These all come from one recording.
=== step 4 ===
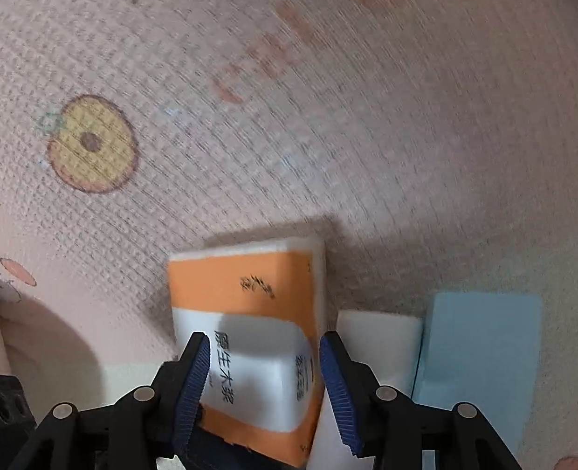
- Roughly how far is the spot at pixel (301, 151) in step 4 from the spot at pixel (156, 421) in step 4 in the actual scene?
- 0.109 m
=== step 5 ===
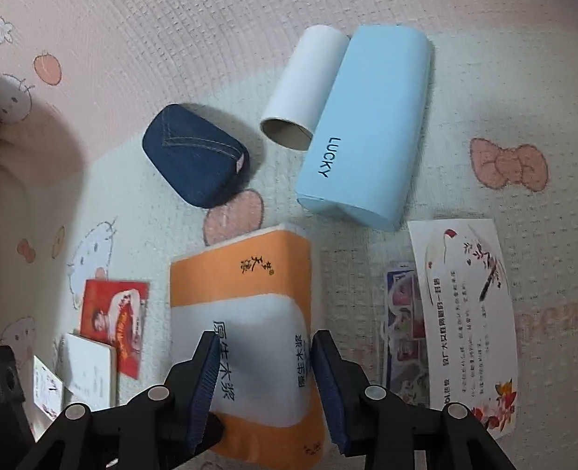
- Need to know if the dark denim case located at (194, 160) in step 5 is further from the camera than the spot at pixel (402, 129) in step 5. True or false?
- true
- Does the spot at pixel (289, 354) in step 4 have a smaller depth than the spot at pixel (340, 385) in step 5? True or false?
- false
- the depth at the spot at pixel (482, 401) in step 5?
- 0.091 m
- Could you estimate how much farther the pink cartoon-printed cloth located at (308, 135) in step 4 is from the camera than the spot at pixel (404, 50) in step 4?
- 0.027 m
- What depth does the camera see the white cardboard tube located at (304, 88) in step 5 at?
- 0.160 m
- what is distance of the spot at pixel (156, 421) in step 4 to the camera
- 0.057 m
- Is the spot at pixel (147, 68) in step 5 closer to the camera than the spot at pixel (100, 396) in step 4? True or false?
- true
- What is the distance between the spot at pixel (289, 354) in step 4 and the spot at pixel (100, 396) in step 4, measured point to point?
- 0.406 m
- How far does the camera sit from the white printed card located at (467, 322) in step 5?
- 0.108 m
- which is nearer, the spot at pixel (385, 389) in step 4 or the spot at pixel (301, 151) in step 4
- the spot at pixel (385, 389) in step 4
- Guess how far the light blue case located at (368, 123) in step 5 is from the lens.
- 0.139 m
